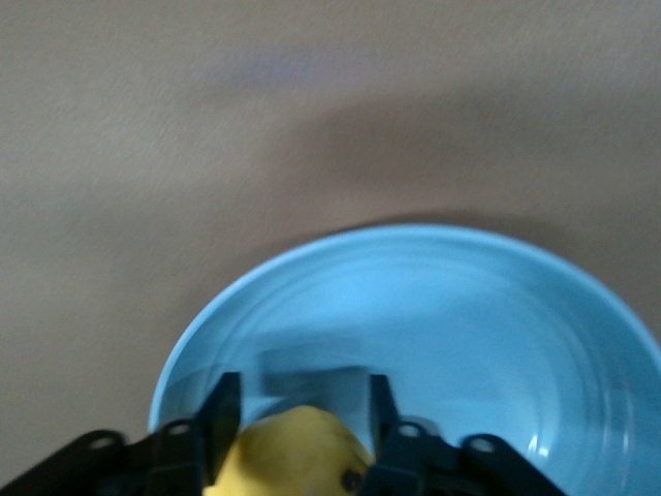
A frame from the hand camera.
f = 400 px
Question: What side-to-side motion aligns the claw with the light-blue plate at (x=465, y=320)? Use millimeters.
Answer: Roughly 62 millimeters right.

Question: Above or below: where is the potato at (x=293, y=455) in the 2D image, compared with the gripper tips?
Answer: The potato at (x=293, y=455) appears below the gripper tips in the 2D image.

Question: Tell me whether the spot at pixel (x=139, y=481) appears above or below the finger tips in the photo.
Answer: In the photo, the spot at pixel (x=139, y=481) is below the finger tips.

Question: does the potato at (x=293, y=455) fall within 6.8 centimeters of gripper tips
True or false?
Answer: True

